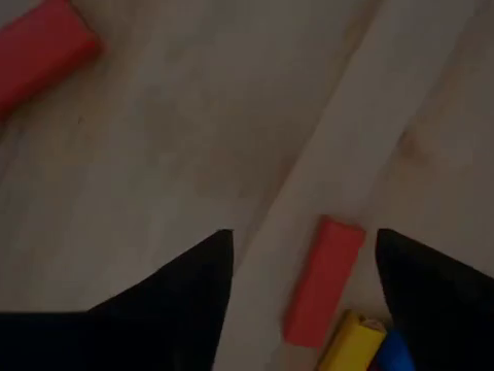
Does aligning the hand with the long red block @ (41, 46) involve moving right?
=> nope
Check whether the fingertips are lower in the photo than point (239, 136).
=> yep
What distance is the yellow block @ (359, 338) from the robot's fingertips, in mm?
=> 118 millimeters
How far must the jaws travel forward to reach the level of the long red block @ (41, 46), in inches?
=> 2.2 inches
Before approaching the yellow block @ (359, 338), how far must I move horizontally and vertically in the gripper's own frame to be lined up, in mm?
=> right by 38 millimeters and down by 95 millimeters
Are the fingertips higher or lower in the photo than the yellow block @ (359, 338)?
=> higher
